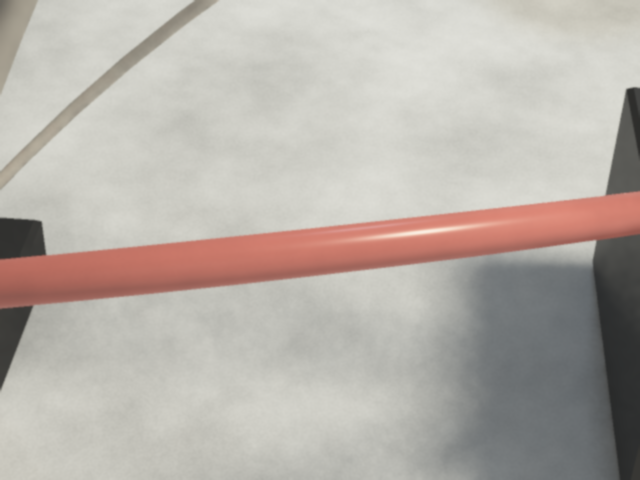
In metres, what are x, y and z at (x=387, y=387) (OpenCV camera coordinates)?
(0.022, 0.049, 0.438)

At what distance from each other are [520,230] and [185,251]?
78 mm

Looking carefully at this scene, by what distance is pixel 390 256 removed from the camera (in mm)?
291

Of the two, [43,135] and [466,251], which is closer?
[466,251]

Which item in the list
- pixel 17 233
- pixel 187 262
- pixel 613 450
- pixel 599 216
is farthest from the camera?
pixel 17 233

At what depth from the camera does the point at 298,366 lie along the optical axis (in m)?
0.445

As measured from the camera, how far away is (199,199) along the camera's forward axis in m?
0.517

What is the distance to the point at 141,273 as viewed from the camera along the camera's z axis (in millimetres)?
281

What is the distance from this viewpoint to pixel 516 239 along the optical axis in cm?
30.4

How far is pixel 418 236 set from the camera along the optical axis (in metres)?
0.293

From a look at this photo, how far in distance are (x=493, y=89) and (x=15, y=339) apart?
0.250 m

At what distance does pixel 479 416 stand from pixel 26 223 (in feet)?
0.556

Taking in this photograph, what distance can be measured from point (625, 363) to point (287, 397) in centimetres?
10.9

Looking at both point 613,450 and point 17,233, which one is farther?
point 17,233

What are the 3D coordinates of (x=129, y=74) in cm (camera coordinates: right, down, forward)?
(-8.5, -7.4, 58.9)

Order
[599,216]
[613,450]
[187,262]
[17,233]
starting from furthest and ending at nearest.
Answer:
[17,233] → [613,450] → [599,216] → [187,262]

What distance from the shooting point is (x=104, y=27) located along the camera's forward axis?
2.039 ft

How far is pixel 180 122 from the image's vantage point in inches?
22.04

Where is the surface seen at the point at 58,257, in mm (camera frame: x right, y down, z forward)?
(-56, 4, 284)

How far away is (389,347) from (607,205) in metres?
0.148

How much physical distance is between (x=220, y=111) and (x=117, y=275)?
0.962ft

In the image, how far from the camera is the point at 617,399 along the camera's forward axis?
419 mm

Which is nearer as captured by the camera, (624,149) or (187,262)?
(187,262)
